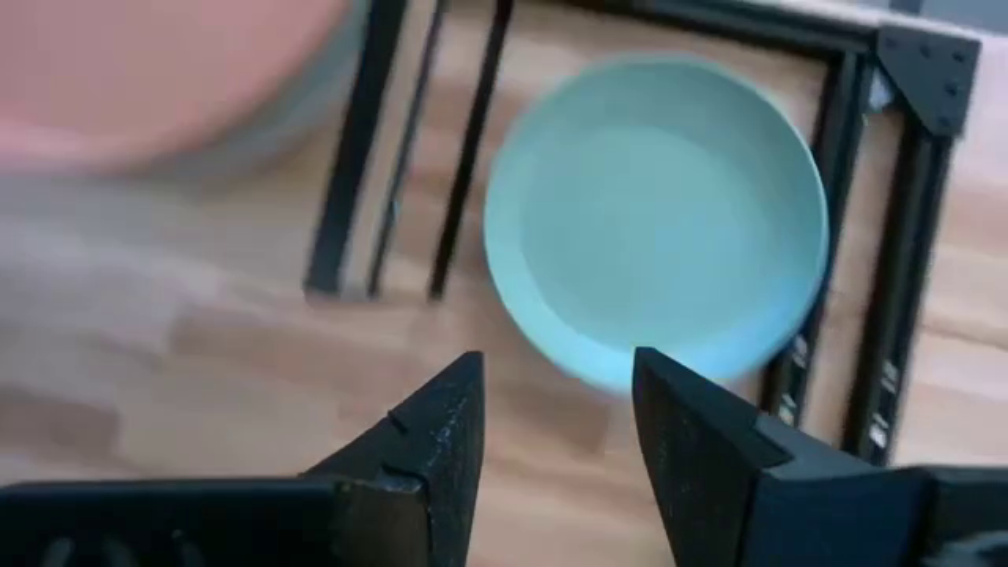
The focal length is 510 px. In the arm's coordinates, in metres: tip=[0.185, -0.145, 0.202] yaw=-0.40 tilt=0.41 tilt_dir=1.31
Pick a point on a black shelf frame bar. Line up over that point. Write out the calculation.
Black shelf frame bar: pixel (838, 41)
Going straight down, the gripper lands at: (551, 330)
Offset right in the picture ≈ 0.179 m
Offset up in the picture ≈ 0.181 m
Picture right, in the arm's axes = (cos(yaw), sin(yaw)) = (cos(-0.40), sin(-0.40)) = (0.921, -0.389)
Picture up, in the arm's axes = (-sin(yaw), cos(yaw)) = (0.389, 0.921)
Move = offset right · picture right + offset up · picture up = 0.179 · (0.921, -0.389) + 0.181 · (0.389, 0.921) = (0.235, 0.097) m
Target = tip + move = (0.185, -0.145) + (0.235, 0.097) = (0.420, -0.048) m
Distance to move = √(0.235² + 0.097²) = 0.254 m
Lined up to begin with (within 0.02 m)? 0.254 ≥ 0.02, so no
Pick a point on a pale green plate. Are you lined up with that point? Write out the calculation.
Pale green plate: pixel (655, 235)
Going straight down, the gripper lands at: (551, 330)
Offset right in the picture ≈ 0.067 m
Offset up in the picture ≈ 0.060 m
Picture right, in the arm's axes = (cos(yaw), sin(yaw)) = (cos(-0.40), sin(-0.40)) = (0.921, -0.389)
Picture up, in the arm's axes = (-sin(yaw), cos(yaw)) = (0.389, 0.921)
Move = offset right · picture right + offset up · picture up = 0.067 · (0.921, -0.389) + 0.060 · (0.389, 0.921) = (0.085, 0.029) m
Target = tip + move = (0.185, -0.145) + (0.085, 0.029) = (0.270, -0.116) m
Distance to move = √(0.085² + 0.029²) = 0.090 m
Lined up (within 0.02 m)? 0.090 ≥ 0.02, so no
